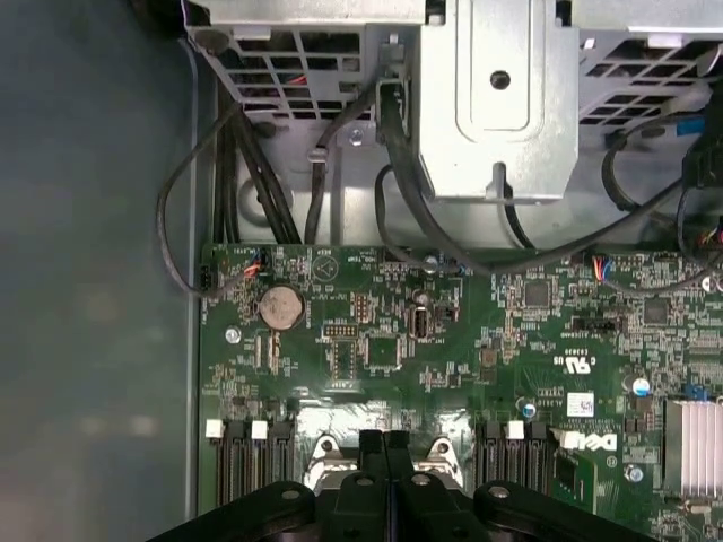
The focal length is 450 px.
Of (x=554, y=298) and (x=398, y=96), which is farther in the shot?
(x=554, y=298)

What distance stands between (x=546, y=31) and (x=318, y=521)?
0.150 m

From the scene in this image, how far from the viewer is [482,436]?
0.689ft

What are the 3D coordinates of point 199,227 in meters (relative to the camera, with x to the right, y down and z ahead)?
(-0.077, -0.023, 0.215)

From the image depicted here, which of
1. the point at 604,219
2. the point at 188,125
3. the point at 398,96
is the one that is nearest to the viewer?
the point at 398,96

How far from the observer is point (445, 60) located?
0.134 meters

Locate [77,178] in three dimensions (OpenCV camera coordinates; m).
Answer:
(-0.077, -0.027, 0.122)

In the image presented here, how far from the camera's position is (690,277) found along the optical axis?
21.5 centimetres

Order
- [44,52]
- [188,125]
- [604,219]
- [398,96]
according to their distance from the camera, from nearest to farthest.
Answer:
1. [44,52]
2. [398,96]
3. [188,125]
4. [604,219]

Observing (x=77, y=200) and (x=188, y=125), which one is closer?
(x=77, y=200)

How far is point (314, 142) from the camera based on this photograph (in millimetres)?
233

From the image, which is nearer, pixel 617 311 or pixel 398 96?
pixel 398 96

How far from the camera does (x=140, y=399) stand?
164 millimetres

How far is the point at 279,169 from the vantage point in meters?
0.233

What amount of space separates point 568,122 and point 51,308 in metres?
0.152

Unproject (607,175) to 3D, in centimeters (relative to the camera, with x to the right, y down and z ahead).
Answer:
(11.4, -4.6, 20.3)

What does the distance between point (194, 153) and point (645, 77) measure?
0.594ft

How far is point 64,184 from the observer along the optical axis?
0.117 metres

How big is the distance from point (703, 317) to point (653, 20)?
14.7cm

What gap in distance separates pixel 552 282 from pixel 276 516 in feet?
0.559

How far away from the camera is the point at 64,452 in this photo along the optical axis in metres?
0.118

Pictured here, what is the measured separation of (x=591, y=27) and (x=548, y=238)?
0.111m

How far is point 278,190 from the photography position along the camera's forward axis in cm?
22.5
